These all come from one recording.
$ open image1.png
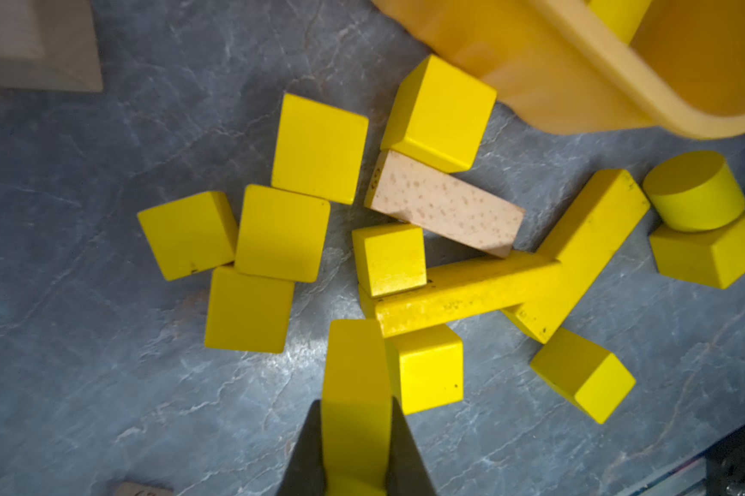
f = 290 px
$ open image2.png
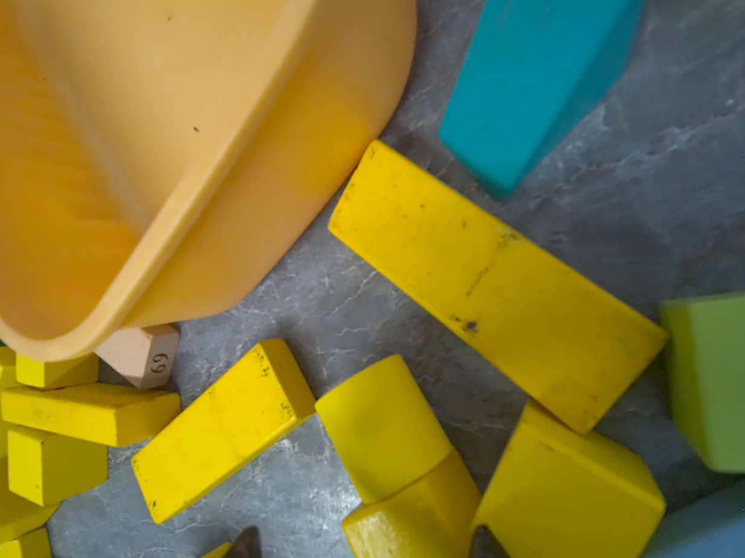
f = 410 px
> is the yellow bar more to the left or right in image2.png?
left
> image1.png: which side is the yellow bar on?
right
